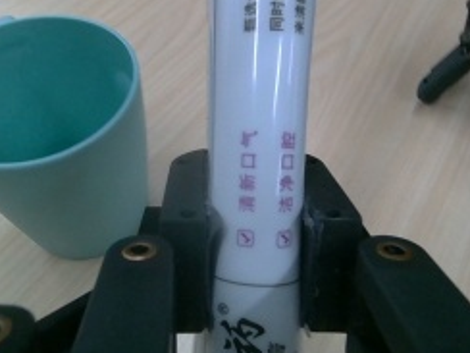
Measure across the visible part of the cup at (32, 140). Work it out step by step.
True size ≈ 10.2 cm
Edges: (32, 18), (32, 238)
Apparent size = 238 - 18 = 220 px
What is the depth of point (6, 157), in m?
0.22
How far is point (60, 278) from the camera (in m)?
0.22
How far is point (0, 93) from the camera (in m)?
0.20
